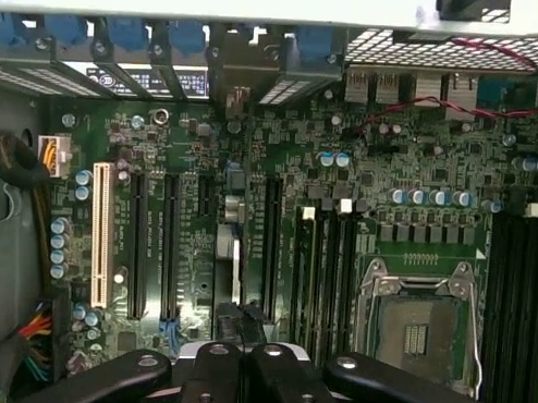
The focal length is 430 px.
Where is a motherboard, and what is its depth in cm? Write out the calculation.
Location: (333, 216)
Opposite edges: (53, 214), (492, 240)
Size in pixels = sqrt((492 - 53)^2 + (240 - 214)^2) = 440 px
Real size ≈ 27.4 cm
Distance = focal length * real size / size in pixels = 430 * 27.4 / 440 = 26.8 cm
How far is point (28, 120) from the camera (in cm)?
24.4
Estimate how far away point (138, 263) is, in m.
0.26
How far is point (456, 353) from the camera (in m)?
0.27
